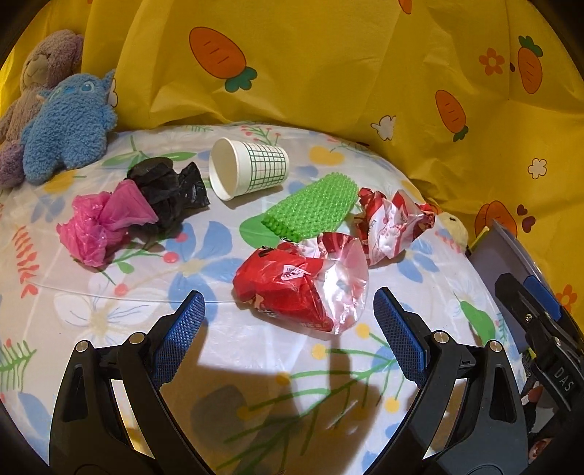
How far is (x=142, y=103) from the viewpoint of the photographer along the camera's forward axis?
0.827 ft

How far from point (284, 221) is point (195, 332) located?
131 millimetres

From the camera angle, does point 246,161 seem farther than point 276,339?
Yes

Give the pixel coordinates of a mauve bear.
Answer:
[40, 66]

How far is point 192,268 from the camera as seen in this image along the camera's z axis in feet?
0.56

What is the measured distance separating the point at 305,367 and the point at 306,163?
0.982 feet

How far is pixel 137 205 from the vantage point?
12.7cm

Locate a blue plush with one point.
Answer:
(69, 124)

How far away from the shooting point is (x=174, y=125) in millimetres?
329

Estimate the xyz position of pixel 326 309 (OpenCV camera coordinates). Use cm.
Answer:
(2.5, 5.0, 13.8)

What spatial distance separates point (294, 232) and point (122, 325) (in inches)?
6.53

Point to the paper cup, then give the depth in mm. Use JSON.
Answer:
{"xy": [248, 168], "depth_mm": 214}

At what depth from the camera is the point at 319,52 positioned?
0.925ft

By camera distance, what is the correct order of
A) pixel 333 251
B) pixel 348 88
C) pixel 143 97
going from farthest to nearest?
pixel 348 88 → pixel 143 97 → pixel 333 251

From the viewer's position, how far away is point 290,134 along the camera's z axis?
38.6 cm

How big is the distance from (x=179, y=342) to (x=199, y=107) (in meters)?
0.39

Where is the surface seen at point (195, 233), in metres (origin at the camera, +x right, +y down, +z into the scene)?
(-0.089, 0.000, 0.197)

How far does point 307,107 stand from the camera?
37.5 cm

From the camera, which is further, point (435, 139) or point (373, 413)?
point (435, 139)

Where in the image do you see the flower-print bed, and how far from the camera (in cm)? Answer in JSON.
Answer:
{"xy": [110, 322], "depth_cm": 11.3}

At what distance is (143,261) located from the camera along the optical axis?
0.521ft
